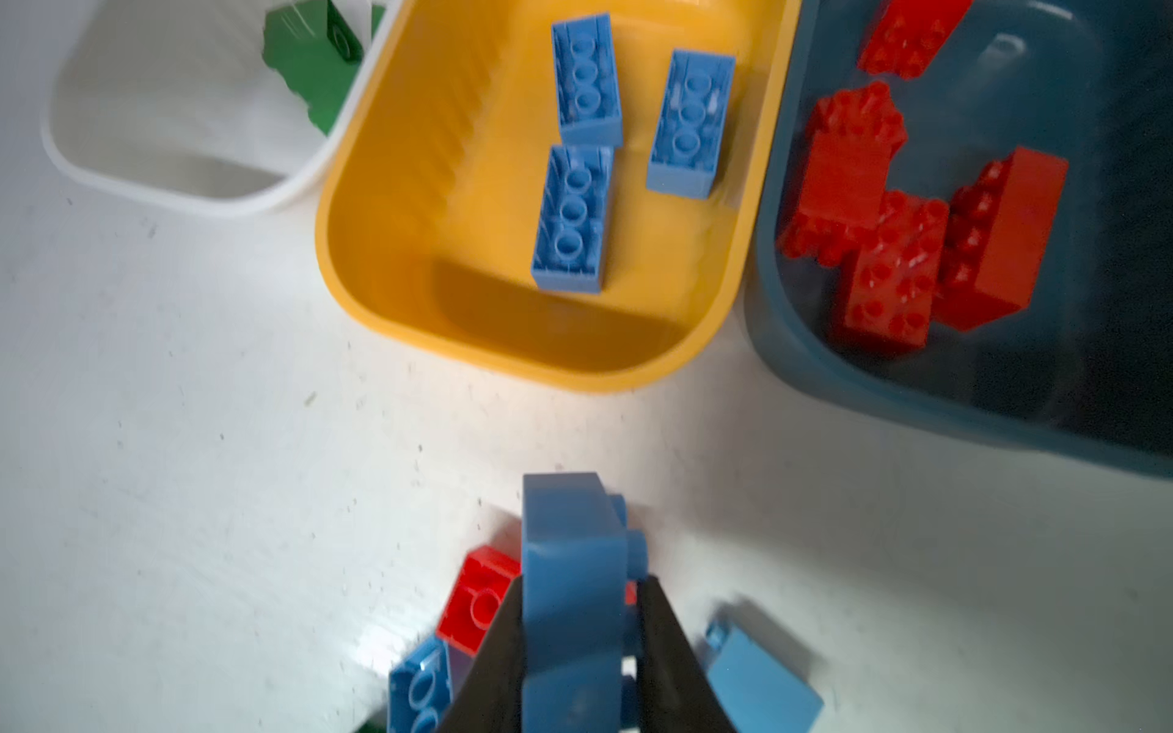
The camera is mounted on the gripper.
1. So how far away from us is the yellow tub at x=437, y=176 in this picture in mm? Leave out the unit.
217
2. Width across the long blue brick at x=686, y=148, please. In mm, please. Leave out the unit.
31
3. Say the depth of the long blue brick at x=686, y=148. In mm, please. Leave out the unit.
199
4. Please compute the straight-line distance between the yellow tub at x=437, y=176 and the long blue brick at x=686, y=148. In mm, please. Leave out the unit.
128
